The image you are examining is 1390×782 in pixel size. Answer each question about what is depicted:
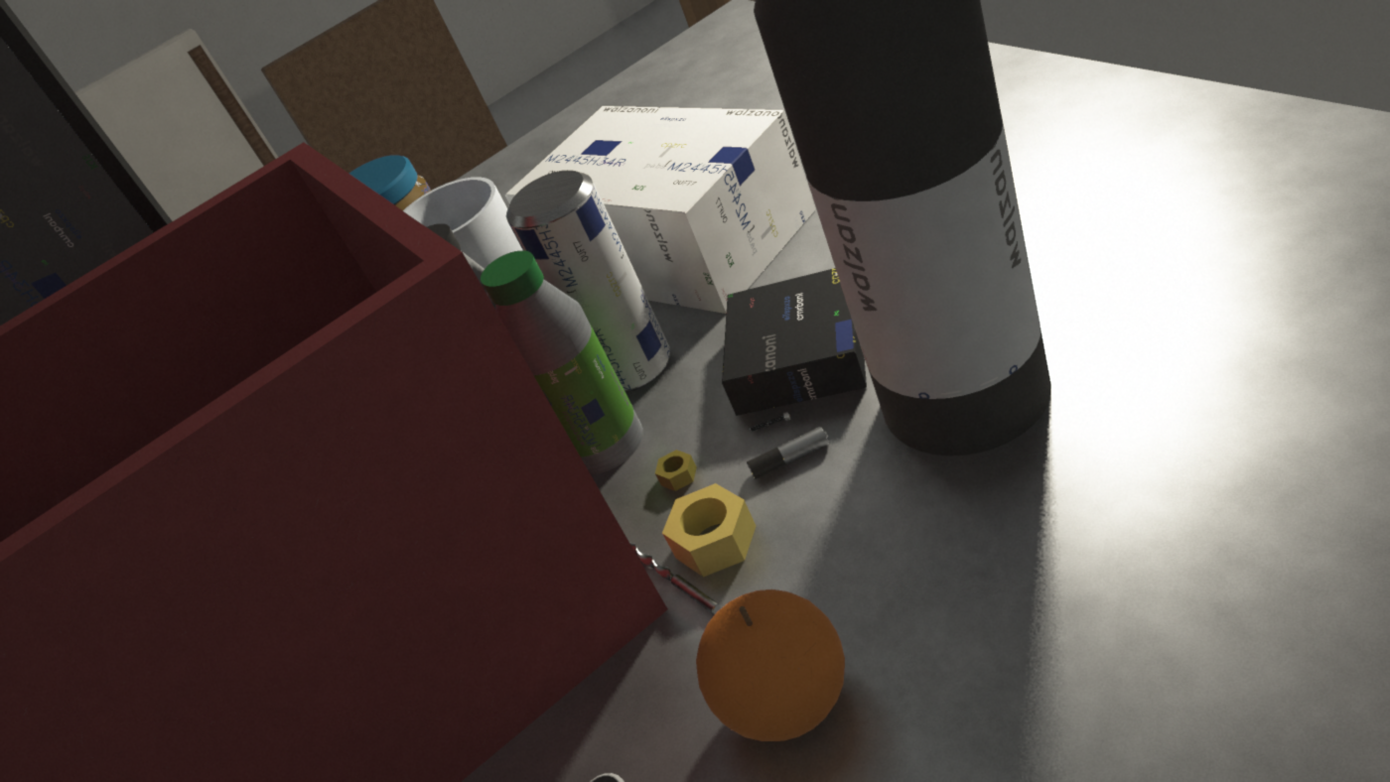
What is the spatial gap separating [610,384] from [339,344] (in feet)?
0.770

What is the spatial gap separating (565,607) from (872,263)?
0.208 metres

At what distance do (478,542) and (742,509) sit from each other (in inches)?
5.63

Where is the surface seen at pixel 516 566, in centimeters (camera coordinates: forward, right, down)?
(48.0, -7.7, 7.6)

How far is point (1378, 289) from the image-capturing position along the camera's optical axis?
541 mm

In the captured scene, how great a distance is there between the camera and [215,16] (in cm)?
307.6

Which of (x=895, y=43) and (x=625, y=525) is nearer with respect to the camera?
(x=895, y=43)

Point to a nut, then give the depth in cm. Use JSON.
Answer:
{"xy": [673, 464], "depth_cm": 61.4}

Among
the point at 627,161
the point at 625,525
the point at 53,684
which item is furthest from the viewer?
the point at 627,161

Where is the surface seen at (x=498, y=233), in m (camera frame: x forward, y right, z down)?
(0.711, -0.126, -0.101)

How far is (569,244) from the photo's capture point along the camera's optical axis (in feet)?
2.008

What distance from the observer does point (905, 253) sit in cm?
47.6

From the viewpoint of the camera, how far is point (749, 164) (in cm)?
70.0

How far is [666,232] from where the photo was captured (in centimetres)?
68.6

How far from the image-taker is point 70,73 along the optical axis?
115.42 inches

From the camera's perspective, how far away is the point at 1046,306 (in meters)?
0.613

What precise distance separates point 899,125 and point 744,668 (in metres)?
0.223

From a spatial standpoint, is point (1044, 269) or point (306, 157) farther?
point (1044, 269)
